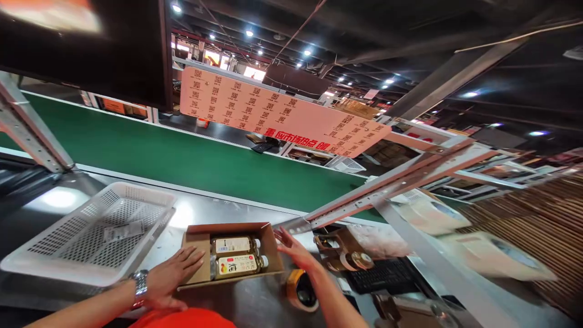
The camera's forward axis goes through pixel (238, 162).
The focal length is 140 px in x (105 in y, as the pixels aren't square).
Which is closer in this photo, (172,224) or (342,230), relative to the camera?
(172,224)

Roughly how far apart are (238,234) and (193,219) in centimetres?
31.5

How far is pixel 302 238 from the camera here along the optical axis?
840 mm

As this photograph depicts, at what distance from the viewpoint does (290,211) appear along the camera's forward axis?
3.198ft

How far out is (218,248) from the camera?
0.499 meters

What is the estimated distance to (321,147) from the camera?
0.479 metres

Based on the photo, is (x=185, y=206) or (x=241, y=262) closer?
(x=241, y=262)

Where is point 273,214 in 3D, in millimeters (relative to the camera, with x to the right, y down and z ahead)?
(225, 442, 925)

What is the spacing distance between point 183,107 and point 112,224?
0.751 m

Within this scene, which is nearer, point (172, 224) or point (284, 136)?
point (284, 136)

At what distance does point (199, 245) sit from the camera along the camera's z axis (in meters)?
0.488

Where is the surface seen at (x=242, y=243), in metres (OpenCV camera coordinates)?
(0.015, 0.395, 0.531)

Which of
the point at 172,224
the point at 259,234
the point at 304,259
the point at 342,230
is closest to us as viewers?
the point at 304,259

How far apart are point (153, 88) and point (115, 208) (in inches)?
29.70

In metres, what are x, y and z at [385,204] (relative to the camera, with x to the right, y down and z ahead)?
(0.605, 0.228, 0.591)

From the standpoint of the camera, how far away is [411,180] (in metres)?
0.548

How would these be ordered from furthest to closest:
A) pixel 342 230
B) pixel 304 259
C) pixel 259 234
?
pixel 342 230 → pixel 259 234 → pixel 304 259

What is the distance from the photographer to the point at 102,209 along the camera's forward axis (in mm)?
678

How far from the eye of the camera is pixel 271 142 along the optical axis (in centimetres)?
194.8

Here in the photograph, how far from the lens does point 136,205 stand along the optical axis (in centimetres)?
76.3

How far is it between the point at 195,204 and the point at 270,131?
2.166ft

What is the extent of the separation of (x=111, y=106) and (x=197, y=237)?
2001 millimetres

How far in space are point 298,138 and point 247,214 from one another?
685 mm
